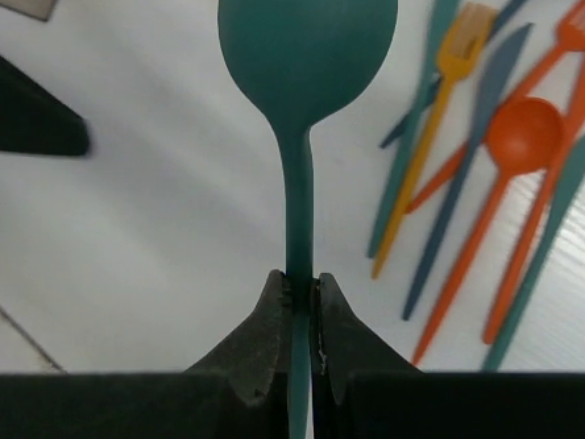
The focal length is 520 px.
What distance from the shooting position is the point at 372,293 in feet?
1.08

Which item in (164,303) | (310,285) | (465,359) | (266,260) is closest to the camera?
(310,285)

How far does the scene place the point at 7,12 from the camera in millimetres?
423

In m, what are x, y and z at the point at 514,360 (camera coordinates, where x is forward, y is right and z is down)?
(0.301, 0.130, 0.083)

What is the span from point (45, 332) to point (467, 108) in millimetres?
360

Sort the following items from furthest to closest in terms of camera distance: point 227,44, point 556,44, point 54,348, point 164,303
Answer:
1. point 54,348
2. point 164,303
3. point 556,44
4. point 227,44

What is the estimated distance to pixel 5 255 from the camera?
43.4 centimetres

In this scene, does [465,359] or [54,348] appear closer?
[465,359]

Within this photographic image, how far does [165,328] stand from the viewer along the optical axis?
383mm

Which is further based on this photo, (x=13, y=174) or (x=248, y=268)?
(x=13, y=174)

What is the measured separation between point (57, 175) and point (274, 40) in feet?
1.17

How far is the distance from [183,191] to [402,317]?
6.86 inches

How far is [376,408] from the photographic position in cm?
3.6

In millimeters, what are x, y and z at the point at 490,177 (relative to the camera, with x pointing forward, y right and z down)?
(301, 117, -25)

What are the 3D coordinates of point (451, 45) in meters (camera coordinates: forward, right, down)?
(0.296, 0.093, -0.102)

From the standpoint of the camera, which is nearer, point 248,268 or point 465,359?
point 465,359

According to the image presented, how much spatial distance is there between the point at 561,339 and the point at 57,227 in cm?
36.7

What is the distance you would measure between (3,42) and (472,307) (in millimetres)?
416

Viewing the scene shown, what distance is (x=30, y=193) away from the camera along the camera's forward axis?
42.2 centimetres

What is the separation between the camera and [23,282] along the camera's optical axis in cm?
42.9

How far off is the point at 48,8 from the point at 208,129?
172mm

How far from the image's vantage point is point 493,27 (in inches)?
11.49

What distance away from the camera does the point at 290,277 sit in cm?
13.8
